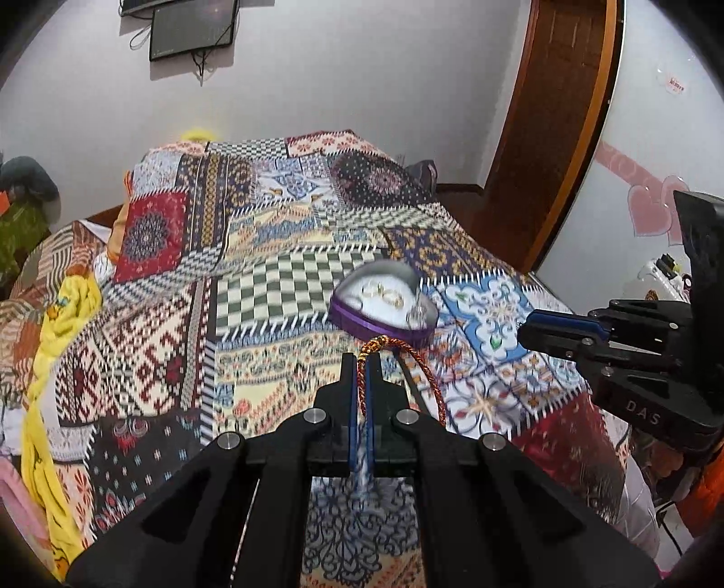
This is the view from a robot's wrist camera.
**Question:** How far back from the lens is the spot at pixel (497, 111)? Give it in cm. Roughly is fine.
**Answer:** 164 cm

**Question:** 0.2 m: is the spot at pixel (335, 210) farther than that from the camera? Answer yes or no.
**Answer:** yes

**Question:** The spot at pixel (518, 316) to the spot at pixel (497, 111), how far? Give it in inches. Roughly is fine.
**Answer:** 85 in

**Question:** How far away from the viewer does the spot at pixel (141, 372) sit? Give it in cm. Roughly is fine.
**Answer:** 19 cm

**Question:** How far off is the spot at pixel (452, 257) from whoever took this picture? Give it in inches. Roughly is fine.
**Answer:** 15 in

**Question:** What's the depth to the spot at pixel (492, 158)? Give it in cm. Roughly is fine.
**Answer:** 189 cm

